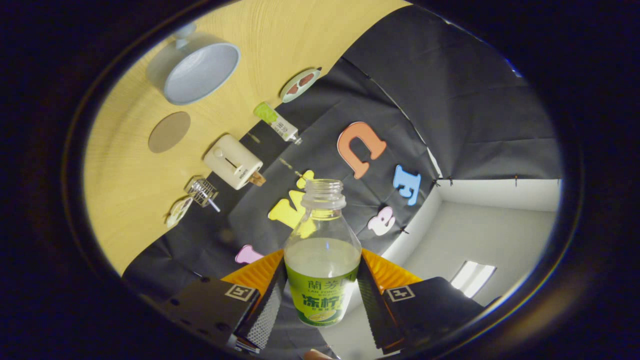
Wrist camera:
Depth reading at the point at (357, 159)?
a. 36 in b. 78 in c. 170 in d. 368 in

a

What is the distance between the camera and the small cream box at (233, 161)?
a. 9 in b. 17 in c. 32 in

b

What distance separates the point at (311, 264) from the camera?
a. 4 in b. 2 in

a

